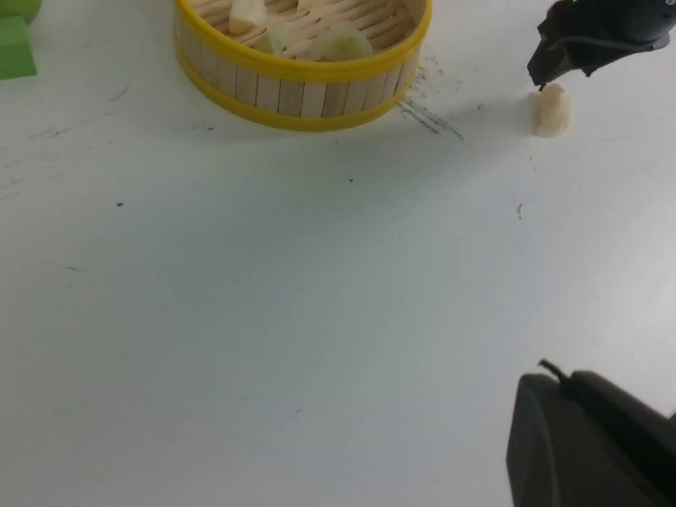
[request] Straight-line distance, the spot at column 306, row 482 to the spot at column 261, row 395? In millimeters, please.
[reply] 59 mm
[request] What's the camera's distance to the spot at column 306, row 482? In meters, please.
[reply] 0.369 m
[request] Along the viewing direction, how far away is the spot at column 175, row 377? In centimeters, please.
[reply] 38.9 cm
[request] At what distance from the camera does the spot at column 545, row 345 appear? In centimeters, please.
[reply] 45.5 cm
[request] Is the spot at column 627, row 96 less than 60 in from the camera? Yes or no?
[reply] Yes
